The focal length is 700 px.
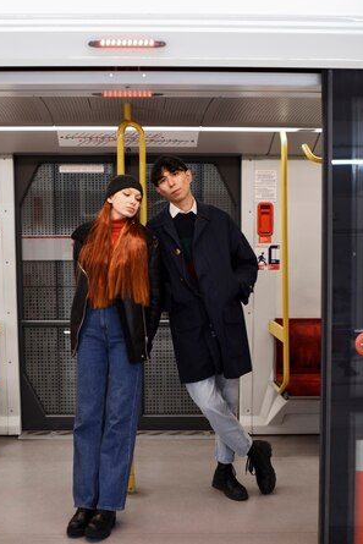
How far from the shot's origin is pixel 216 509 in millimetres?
3714

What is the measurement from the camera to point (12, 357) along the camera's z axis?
5.06m

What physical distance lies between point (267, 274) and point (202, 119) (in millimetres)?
1267

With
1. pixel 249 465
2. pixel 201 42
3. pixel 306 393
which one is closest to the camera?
pixel 201 42

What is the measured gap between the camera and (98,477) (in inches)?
133

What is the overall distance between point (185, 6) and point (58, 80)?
52 cm

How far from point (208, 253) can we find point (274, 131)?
1.49m

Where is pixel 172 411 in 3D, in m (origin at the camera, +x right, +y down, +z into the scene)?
(-0.06, 1.03, 5.18)

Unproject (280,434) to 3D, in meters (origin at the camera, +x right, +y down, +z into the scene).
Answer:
(0.73, 1.19, 5.12)

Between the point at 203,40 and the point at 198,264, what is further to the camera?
the point at 198,264

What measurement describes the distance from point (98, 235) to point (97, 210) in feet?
6.22

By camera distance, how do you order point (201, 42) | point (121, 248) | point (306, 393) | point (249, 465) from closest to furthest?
point (201, 42)
point (121, 248)
point (249, 465)
point (306, 393)

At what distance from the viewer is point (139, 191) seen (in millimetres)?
3321

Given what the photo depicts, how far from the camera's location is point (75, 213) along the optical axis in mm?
5135

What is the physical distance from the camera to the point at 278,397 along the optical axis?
504 centimetres

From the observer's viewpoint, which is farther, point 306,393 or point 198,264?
point 306,393

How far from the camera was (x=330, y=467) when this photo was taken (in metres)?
2.58

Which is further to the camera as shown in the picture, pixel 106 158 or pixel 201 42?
pixel 106 158

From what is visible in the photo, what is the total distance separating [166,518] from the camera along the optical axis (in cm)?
357

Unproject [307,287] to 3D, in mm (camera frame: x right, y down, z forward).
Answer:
(929, 119, 5229)

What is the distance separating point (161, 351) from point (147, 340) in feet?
5.81

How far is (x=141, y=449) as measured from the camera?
478 cm

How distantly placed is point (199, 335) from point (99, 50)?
5.21ft
